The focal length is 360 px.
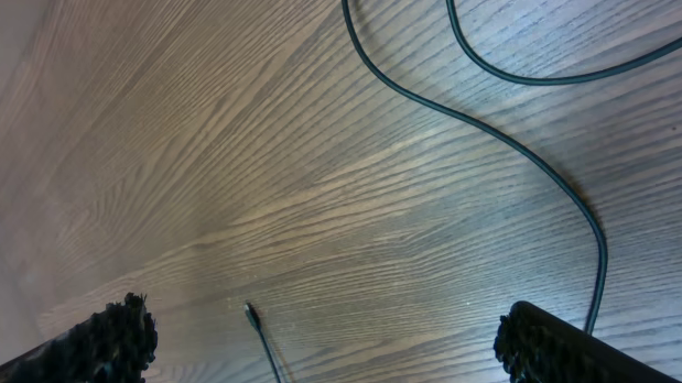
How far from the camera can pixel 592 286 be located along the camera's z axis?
9.60 inches

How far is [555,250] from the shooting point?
0.816 ft

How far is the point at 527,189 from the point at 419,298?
0.421 ft

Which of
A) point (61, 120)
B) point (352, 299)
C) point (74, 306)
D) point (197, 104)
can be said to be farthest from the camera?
point (74, 306)

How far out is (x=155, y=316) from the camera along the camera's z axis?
54.0cm

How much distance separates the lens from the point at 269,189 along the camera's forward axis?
0.361m

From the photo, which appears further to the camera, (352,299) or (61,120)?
(61,120)

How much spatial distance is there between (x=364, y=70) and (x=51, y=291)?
0.821 meters

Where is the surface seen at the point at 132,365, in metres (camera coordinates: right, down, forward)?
(-0.049, 0.041, 0.084)

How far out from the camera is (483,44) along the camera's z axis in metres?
0.237

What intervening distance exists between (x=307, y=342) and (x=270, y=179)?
18.4 cm

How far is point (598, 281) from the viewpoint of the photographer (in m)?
0.239

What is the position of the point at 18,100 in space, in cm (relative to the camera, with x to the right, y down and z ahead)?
(-54.2, -15.2, 58.4)

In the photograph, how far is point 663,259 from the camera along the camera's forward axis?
221 millimetres

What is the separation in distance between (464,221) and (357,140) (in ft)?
0.351

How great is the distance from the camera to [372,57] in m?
0.276

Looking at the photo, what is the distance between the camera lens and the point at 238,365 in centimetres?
46.5

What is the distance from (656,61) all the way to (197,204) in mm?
420

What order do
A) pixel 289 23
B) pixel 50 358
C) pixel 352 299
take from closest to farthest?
pixel 50 358 → pixel 289 23 → pixel 352 299

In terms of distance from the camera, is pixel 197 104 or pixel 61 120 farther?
pixel 61 120

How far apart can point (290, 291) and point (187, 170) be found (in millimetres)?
185

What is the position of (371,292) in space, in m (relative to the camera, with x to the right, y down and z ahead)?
(0.029, 0.093, 0.333)

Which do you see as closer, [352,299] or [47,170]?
[352,299]
